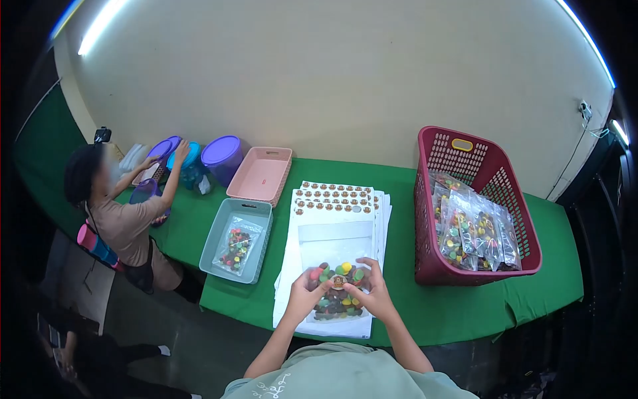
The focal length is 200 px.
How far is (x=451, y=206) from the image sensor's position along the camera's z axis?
49.8cm

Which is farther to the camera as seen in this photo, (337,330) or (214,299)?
(214,299)

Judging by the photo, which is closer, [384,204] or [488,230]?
[488,230]

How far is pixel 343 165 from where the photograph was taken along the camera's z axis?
36.41 inches

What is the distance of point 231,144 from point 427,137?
841 mm

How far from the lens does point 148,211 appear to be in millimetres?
550

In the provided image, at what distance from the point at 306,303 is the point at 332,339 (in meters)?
0.303

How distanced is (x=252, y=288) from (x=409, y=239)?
1.995 ft

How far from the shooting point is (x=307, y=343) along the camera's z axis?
504 millimetres

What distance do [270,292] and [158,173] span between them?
110.5 centimetres

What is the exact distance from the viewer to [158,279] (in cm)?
70.5

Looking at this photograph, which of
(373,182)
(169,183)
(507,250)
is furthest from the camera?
(373,182)

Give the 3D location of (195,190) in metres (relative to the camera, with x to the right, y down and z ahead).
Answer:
(-0.653, -0.060, 0.901)

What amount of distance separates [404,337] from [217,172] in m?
1.118

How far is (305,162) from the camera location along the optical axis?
969 millimetres

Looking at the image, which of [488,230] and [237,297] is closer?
[488,230]

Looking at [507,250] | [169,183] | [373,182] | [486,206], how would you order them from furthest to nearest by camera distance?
[373,182] → [169,183] → [486,206] → [507,250]

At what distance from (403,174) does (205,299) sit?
0.999 m

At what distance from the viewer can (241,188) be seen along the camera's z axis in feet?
2.971

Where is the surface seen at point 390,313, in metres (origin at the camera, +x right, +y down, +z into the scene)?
(0.126, 0.207, 0.326)

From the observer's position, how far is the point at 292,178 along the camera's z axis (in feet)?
3.084

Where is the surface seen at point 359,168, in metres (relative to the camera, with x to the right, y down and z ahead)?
(0.172, -0.160, 0.930)

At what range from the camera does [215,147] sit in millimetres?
873
